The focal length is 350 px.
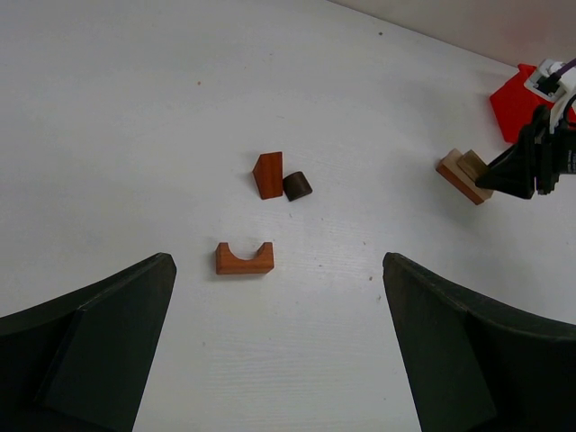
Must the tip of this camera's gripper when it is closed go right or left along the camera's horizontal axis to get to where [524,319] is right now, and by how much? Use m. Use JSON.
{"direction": "right", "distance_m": 0.058}

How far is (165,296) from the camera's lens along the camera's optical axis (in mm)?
141

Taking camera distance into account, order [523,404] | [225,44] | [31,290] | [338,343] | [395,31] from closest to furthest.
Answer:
1. [523,404]
2. [31,290]
3. [338,343]
4. [225,44]
5. [395,31]

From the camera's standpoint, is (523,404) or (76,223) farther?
(76,223)

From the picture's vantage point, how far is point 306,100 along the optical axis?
1.681 ft

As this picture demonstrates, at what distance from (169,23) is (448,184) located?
47.2cm

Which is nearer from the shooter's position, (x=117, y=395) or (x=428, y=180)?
(x=117, y=395)

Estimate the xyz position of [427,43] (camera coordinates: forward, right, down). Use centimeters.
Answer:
(65.8, 25.9, -33.4)

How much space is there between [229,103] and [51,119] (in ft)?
0.676

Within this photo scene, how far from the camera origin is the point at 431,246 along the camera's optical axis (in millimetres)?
496

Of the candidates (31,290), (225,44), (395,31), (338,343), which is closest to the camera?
(31,290)

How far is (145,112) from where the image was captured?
0.425 metres

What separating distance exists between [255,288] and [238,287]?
0.063 ft

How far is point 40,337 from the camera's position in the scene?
7.2cm

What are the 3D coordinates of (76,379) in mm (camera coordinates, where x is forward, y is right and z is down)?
(84, -52, 38)

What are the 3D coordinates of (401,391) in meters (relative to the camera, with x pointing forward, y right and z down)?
(0.409, 0.130, 0.199)

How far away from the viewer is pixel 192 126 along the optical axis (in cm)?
43.8

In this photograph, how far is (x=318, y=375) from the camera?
0.385m

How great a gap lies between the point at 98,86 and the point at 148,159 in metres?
0.111

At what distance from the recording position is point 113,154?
394 millimetres

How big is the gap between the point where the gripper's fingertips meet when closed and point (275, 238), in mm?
274

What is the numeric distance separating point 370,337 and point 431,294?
345 mm

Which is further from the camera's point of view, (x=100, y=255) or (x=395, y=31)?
(x=395, y=31)

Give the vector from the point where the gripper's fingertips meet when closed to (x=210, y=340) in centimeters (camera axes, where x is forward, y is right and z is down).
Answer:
(21.2, -7.7, 10.7)

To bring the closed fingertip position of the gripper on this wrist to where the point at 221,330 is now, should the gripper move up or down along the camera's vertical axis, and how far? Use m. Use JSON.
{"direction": "down", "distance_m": 0.099}

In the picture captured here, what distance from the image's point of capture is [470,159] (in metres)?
0.520

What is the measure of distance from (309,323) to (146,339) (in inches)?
11.69
